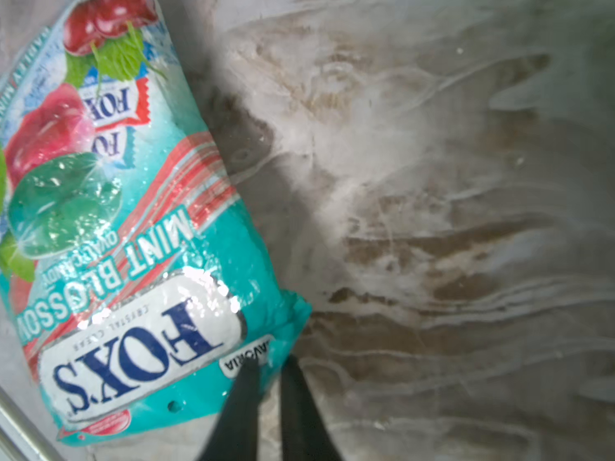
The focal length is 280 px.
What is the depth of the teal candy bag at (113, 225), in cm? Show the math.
Physical size ≈ 13.6 cm
Edge pixels: (27, 46), (205, 415)
Apparent size = sqrt((205 - 27)^2 + (415 - 46)^2) = 410 px
Distance from the camera = focal length * physical size / apparent size = 280 * 13.6 / 410 = 9.3 cm
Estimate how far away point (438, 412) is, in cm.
10.3
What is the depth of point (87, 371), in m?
0.094
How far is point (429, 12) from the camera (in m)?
0.098
